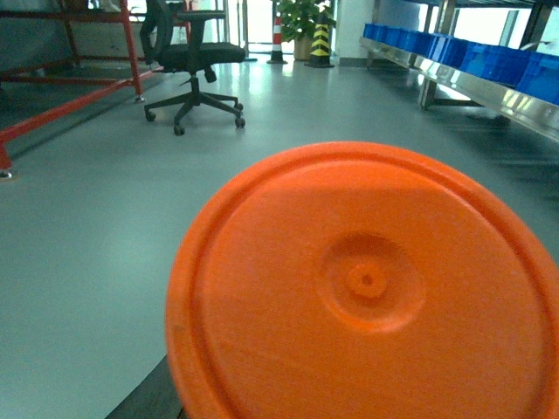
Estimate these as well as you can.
Depth check: is the spot at (389, 276) in front of the spot at (461, 60) from the camera's point of view? True or false?
true
What is the depth separation between the capacitor at (367, 288) and the spot at (188, 109), the farther of the two?
202.9 centimeters
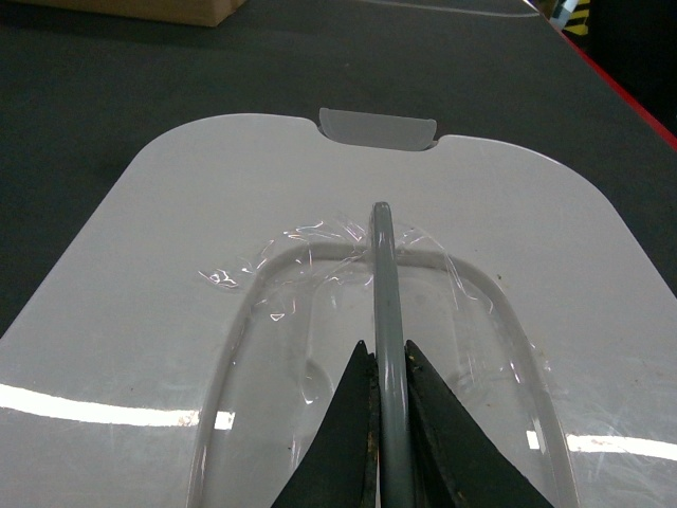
Depth check: is the spot at (355, 336) in front of the spot at (258, 466) from the camera's point of view? True or false?
false
What is the depth separation between the spot at (109, 429) and the spot at (549, 225), the farther of the two?
7.3 centimeters
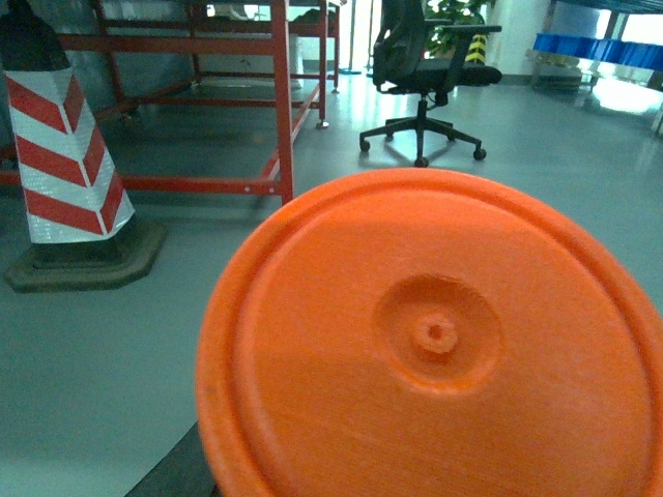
Depth check: is the spot at (396, 361) in front of the spot at (109, 227) from the camera's point of view? True or false?
true
What is the depth separation between the capacitor at (435, 331) and the spot at (120, 201), the farther of the two?
112.8 centimeters
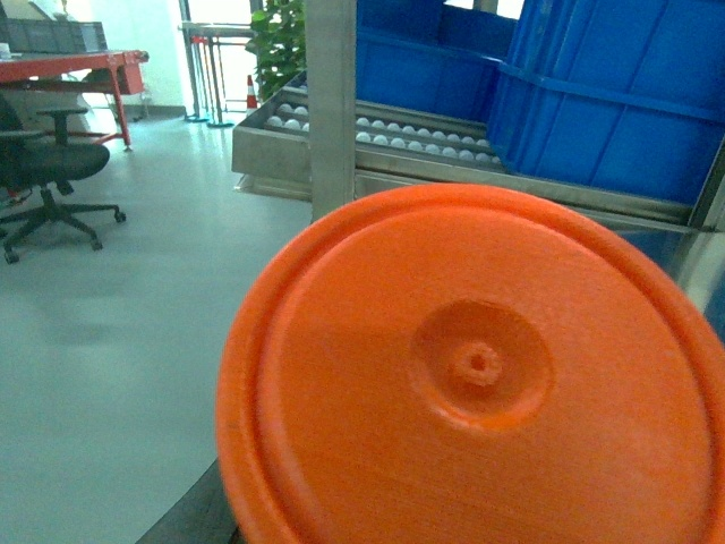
Depth check: is the spot at (245, 163) in front of the big orange disc at (475, 374) from the camera's point of view? True or false?
false
What is the depth separation between the spot at (491, 172) and the spot at (482, 82), the farther of the two?
44.3 centimeters
